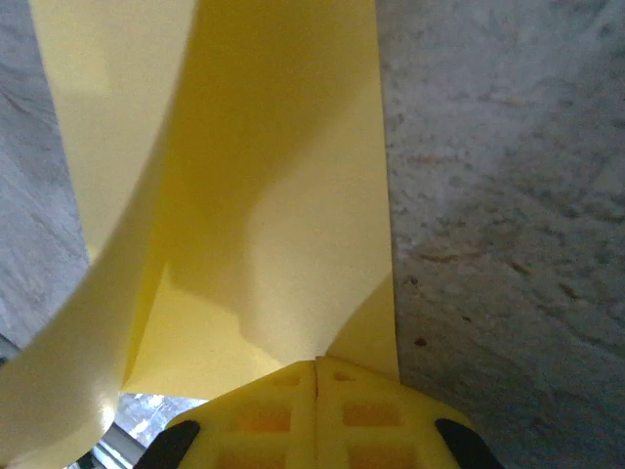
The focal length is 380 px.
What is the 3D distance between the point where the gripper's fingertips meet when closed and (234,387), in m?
0.037

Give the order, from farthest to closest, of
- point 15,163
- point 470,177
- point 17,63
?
point 15,163 → point 17,63 → point 470,177

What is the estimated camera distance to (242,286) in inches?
3.81

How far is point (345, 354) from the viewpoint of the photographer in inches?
3.34

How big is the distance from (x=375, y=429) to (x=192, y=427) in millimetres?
30

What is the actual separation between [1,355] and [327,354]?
1.578 ft

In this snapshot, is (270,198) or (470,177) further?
(270,198)

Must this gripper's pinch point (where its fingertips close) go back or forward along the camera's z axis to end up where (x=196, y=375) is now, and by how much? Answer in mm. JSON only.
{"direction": "forward", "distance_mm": 31}

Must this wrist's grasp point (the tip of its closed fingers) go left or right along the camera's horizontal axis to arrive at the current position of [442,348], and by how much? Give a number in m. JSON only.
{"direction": "right", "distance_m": 0.023}

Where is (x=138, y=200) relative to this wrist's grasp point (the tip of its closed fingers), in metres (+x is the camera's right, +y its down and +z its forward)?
(-0.054, -0.046, 0.021)

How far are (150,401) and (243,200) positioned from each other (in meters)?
0.138

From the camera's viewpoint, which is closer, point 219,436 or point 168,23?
point 219,436

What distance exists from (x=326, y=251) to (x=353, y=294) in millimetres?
10

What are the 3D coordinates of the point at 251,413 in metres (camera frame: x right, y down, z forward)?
(-0.012, 0.034, 0.071)

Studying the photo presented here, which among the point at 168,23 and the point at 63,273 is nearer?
the point at 168,23

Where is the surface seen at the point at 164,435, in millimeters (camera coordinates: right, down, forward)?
(-24, 32, 61)

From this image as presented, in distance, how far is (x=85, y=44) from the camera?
0.104m

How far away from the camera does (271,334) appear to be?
0.097 meters

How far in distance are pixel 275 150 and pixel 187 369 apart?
0.087 metres

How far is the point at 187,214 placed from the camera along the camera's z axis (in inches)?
3.91

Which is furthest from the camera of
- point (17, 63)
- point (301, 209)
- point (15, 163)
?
point (15, 163)

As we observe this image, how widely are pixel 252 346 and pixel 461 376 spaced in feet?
0.183

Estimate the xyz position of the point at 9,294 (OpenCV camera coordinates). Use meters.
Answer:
(-0.228, 0.045, 0.283)

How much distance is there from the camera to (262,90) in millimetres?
72

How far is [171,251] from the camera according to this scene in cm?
10.9

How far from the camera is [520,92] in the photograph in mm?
49

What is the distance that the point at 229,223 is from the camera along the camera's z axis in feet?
0.300
